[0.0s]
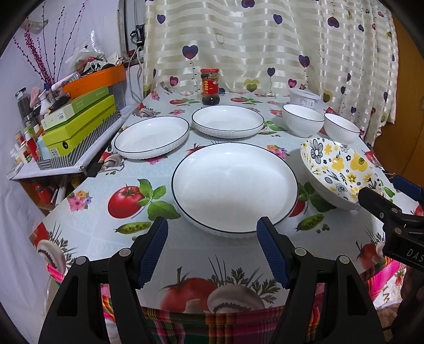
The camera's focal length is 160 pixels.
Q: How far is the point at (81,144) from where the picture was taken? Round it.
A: approximately 0.34 meters
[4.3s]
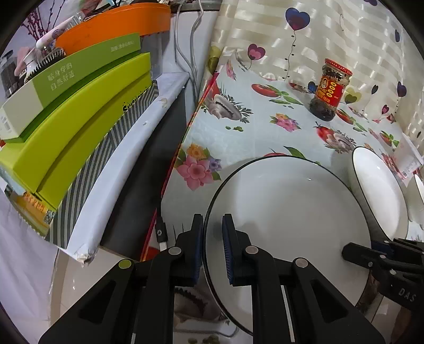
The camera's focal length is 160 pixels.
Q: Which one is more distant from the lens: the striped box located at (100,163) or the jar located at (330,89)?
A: the jar
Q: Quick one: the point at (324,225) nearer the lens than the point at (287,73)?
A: yes
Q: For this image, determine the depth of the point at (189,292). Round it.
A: approximately 0.11 meters
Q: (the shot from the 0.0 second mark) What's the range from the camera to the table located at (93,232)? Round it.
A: approximately 0.19 meters
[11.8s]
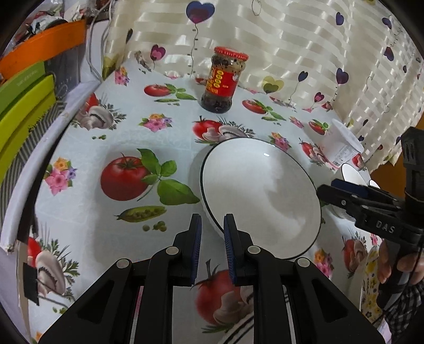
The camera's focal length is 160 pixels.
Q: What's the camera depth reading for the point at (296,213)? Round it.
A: approximately 0.21 meters
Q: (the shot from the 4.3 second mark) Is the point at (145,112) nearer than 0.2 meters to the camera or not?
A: no
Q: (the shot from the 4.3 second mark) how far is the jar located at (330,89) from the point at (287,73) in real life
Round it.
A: approximately 0.18 meters
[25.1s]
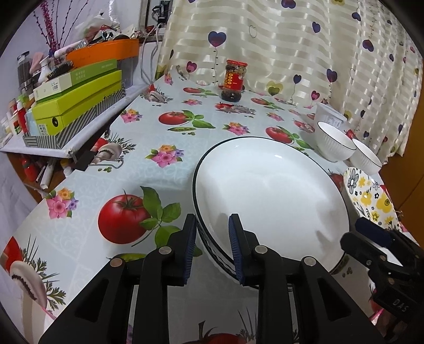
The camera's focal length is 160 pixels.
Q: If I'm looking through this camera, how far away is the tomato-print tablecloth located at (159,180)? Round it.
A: approximately 0.21 meters
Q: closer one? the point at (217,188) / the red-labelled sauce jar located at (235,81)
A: the point at (217,188)
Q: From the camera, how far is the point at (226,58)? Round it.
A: approximately 0.49 meters
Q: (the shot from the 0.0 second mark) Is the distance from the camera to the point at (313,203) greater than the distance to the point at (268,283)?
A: yes
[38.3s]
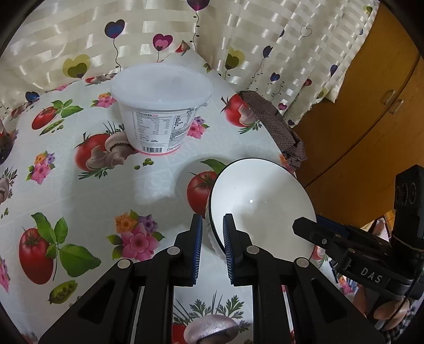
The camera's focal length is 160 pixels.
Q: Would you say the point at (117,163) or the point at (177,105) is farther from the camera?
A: the point at (117,163)
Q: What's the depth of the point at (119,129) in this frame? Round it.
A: approximately 0.21 meters
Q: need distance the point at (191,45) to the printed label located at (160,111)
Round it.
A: approximately 0.33 meters
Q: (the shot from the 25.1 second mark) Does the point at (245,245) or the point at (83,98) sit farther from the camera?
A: the point at (83,98)
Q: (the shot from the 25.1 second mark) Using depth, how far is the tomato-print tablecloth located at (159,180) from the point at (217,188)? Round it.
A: approximately 0.09 meters
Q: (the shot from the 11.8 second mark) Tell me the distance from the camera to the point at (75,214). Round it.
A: approximately 0.14 meters
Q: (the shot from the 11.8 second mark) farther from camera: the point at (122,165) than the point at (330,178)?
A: no
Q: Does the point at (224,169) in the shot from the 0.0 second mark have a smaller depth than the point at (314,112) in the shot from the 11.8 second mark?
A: yes
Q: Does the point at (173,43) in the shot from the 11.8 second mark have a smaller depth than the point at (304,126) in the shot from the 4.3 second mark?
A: no
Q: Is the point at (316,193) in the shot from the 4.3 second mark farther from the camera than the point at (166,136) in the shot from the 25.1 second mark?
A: no
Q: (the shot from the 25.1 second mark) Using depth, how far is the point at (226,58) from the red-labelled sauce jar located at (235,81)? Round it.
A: approximately 0.17 meters
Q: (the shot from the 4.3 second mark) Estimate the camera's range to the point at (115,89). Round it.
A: approximately 0.17 meters
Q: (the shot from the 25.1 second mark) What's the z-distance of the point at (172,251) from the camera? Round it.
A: approximately 0.08 meters
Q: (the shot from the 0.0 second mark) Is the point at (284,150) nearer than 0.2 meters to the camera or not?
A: no
